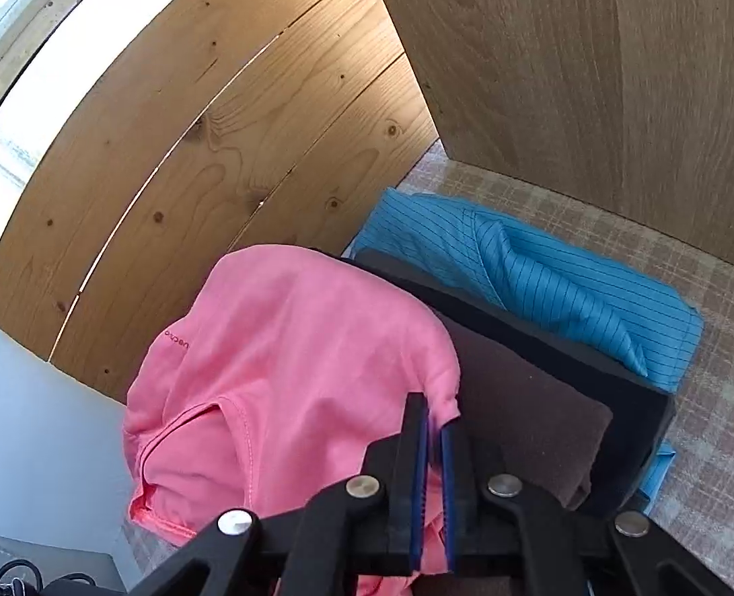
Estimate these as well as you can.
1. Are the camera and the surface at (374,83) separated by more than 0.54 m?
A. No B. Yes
A
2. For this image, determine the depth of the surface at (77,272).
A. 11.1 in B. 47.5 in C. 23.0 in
A
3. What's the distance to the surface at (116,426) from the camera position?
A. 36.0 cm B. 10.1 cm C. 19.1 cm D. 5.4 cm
A
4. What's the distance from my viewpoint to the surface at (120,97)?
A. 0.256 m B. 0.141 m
A
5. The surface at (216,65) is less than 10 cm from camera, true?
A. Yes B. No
B
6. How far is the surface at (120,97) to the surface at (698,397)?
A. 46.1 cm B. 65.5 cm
A
